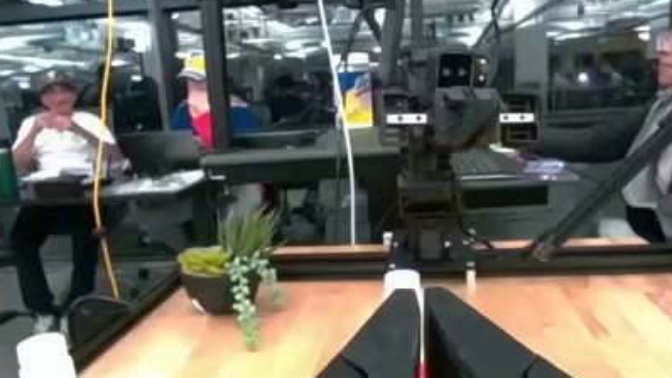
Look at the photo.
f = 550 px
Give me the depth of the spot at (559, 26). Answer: Close to 2.91 m.
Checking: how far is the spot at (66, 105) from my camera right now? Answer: It's roughly 2.33 m from the lens.
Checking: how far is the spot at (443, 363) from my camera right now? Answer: It's roughly 0.08 m from the lens.
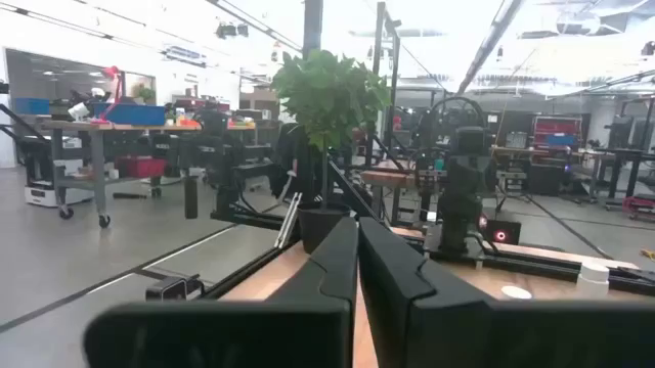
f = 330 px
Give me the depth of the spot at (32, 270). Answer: Close to 2.19 m.
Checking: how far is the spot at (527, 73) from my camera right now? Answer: It's roughly 4.54 m from the lens.
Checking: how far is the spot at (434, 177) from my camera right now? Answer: It's roughly 0.61 m from the lens.
